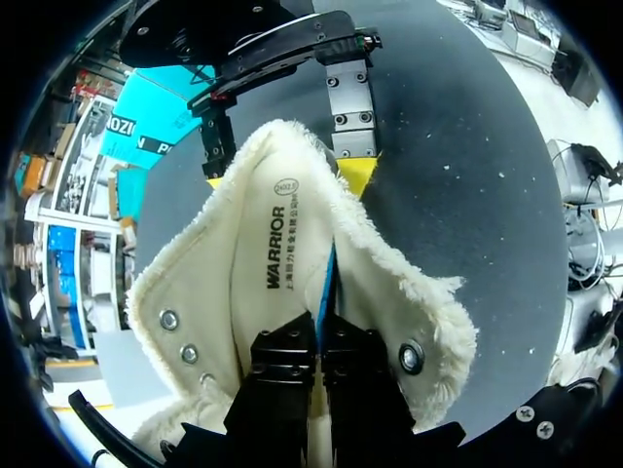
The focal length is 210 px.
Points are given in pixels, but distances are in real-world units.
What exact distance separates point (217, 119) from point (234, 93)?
2.6cm

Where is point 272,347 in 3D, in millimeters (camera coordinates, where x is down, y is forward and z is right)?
(43, 73, -18)

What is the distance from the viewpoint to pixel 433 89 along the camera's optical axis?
0.384 feet

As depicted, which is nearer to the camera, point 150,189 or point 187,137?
point 187,137

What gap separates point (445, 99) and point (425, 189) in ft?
0.285

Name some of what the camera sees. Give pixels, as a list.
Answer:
- cream shoe [195,292]

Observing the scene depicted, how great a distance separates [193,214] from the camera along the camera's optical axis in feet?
0.680

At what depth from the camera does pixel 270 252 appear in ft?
0.356

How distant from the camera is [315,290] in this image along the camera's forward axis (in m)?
0.105

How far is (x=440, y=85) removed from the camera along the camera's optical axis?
0.376 feet

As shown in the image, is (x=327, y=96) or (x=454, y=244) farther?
(x=327, y=96)

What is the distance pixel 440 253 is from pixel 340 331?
7.7cm

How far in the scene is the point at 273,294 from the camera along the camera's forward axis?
0.106 metres

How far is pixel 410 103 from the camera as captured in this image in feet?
0.409

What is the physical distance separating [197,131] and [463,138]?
32.5cm

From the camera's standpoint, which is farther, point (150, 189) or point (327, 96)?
point (150, 189)

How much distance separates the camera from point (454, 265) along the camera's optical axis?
0.107 metres

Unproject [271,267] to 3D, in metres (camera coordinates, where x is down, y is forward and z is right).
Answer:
(0.015, 0.108, -0.025)
